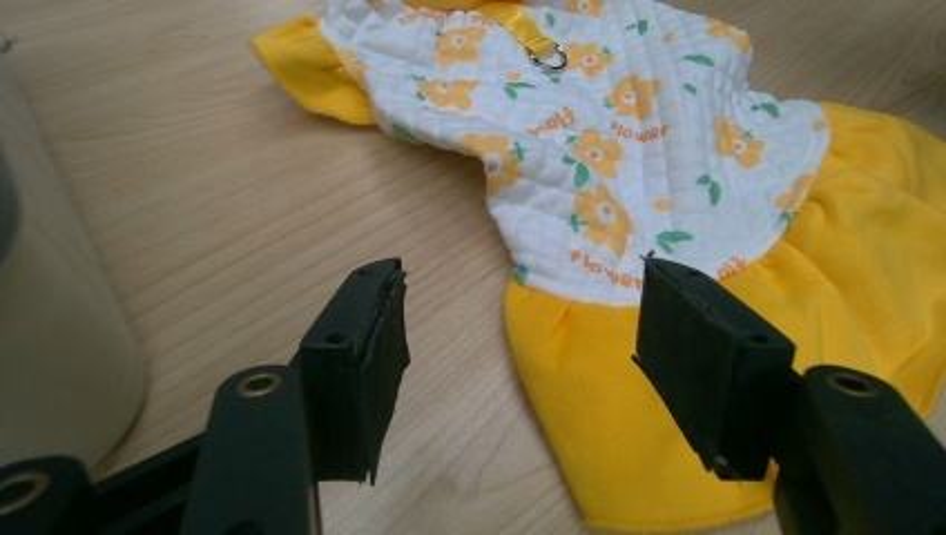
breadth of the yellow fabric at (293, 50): 2.7 centimeters.
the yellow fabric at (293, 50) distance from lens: 22.1 centimeters.
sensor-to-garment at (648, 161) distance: 21.4 centimeters.
